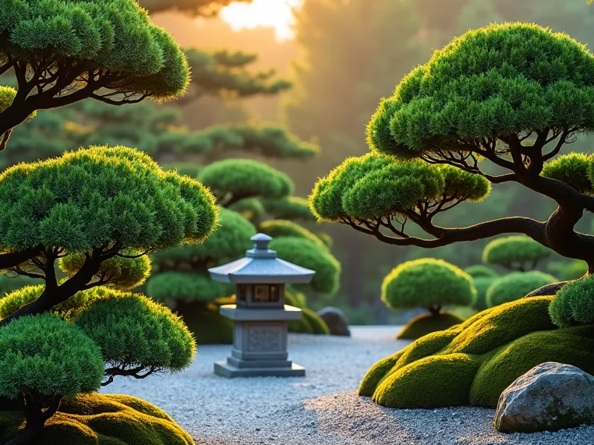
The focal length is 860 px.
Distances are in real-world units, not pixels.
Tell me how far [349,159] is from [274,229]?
717 centimetres

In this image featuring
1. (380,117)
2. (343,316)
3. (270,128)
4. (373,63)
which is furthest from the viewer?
(373,63)

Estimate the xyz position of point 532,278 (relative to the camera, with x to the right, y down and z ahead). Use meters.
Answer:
(3.51, 0.84, 12.89)

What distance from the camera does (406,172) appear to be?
6.71 meters

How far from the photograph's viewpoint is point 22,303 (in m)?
5.82

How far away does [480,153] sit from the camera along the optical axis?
6230 millimetres

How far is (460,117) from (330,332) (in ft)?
27.9

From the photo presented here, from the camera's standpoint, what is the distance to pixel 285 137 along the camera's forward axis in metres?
16.6

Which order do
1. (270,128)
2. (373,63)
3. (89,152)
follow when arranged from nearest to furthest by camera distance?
1. (89,152)
2. (270,128)
3. (373,63)

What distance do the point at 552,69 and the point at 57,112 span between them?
11555 mm

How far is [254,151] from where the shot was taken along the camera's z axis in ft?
58.5

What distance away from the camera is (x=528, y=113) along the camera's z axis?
5700 mm

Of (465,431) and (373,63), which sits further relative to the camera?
(373,63)

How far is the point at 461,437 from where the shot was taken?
5754mm

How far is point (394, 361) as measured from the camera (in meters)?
7.58

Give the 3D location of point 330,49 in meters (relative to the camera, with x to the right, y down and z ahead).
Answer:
(1.05, -5.48, 27.09)

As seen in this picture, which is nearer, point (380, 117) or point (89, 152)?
point (89, 152)

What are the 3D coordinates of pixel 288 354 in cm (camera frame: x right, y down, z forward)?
(-10, 169, 1096)

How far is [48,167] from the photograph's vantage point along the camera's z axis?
196 inches

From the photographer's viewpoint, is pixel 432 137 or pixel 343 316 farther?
pixel 343 316

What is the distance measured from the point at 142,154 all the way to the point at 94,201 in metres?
0.73

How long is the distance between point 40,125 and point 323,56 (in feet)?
43.9

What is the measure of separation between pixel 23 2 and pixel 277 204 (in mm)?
10635
